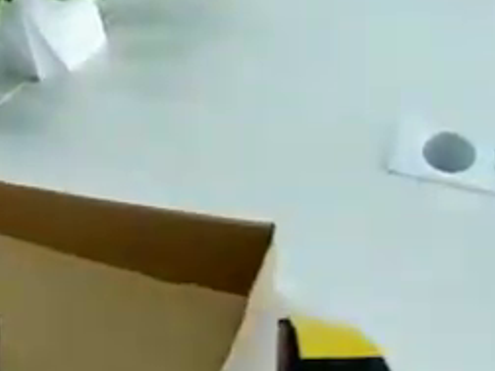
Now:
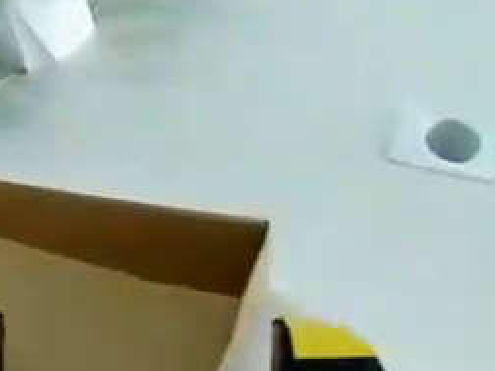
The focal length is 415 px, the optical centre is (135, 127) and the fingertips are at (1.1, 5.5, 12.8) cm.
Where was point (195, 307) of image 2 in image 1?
[206, 306]
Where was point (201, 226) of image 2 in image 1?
[208, 229]
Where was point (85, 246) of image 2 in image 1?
[100, 247]
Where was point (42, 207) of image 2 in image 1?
[55, 210]
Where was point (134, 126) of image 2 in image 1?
[150, 132]
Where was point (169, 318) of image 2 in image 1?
[181, 317]
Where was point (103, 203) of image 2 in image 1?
[114, 206]
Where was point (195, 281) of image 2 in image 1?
[206, 281]
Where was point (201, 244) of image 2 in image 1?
[206, 246]
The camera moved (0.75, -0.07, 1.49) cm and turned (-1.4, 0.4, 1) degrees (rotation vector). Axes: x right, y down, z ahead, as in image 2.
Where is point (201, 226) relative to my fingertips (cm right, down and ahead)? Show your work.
Same point in image 1: (208, 229)
Lens distortion: small
Without the rotation = (208, 229) rotated by (1.4, -0.4, -1) degrees = (206, 217)
Disparity in y = 217 - 226 = -9 px, too small to triangulate
Depth: about 18.4 cm
Right of the camera = (x - centre x) * depth / focal length = (201 - 135) * 18.4 / 415 = 2.9 cm
Down from the camera = (y - centre y) * depth / focal length = (226 - 127) * 18.4 / 415 = 4.4 cm
Offset = (right, down, depth) - fingertips = (2.9, 4.4, 18.4) - (1.1, 5.5, 12.8) = (1.8, -1.1, 5.6) cm
Between the fingers? no
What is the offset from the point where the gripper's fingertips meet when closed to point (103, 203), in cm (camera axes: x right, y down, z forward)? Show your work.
Same point in image 1: (114, 206)
Lens distortion: small
Without the rotation = (114, 206) rotated by (1.4, -0.4, -1) degrees = (112, 196)
Disparity in x = 112 - 103 = 9 px, too small to triangulate
Depth: about 21.1 cm
Right of the camera = (x - centre x) * depth / focal length = (103 - 135) * 21.1 / 415 = -1.6 cm
Down from the camera = (y - centre y) * depth / focal length = (203 - 127) * 21.1 / 415 = 3.9 cm
Offset = (right, down, depth) - fingertips = (-1.6, 3.9, 21.1) - (1.1, 5.5, 12.8) = (-2.7, -1.6, 8.3) cm
Between the fingers? no
